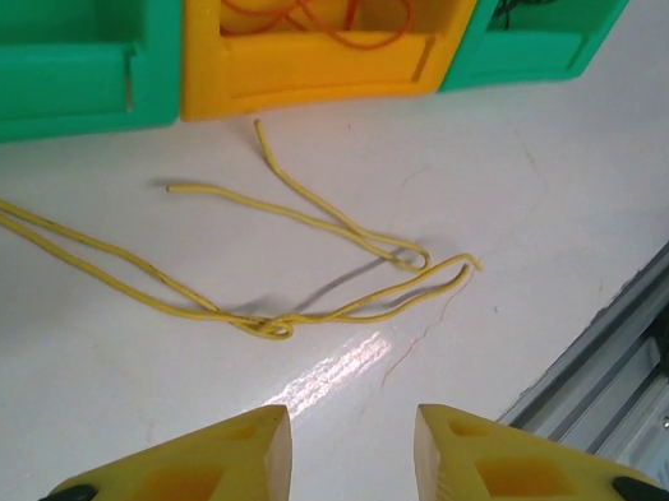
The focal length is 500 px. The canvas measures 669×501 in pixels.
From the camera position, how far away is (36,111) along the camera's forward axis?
14.3cm

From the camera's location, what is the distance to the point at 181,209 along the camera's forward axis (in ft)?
0.65

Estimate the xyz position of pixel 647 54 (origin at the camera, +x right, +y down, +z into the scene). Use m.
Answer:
(0.257, -0.161, 0.400)

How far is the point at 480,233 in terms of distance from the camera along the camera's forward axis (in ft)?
0.93

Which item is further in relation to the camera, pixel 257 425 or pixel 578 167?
pixel 578 167

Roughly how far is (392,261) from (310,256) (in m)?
0.05

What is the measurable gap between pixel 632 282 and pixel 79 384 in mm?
360

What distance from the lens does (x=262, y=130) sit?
0.690 feet

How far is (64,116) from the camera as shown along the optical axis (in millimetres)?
147

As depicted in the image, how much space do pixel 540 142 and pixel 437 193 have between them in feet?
0.33

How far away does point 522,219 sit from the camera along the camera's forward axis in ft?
0.99

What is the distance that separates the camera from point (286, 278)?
0.716ft

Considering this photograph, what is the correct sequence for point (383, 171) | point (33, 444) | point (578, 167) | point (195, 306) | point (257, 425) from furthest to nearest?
point (578, 167), point (383, 171), point (195, 306), point (33, 444), point (257, 425)

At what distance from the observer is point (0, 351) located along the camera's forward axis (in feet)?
0.54

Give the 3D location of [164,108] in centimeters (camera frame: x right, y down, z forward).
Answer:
(-5.5, -4.6, 16.1)

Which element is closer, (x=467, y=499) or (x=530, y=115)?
(x=467, y=499)

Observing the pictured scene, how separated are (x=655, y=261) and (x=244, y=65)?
359mm

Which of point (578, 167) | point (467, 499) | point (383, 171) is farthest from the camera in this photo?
point (578, 167)

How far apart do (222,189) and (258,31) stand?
0.226 feet

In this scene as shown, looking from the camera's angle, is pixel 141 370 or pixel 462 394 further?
pixel 462 394

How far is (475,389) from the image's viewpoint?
0.891 feet

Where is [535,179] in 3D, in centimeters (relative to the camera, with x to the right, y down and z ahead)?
(12.6, -4.5, 31.2)

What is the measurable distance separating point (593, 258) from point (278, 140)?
0.24m
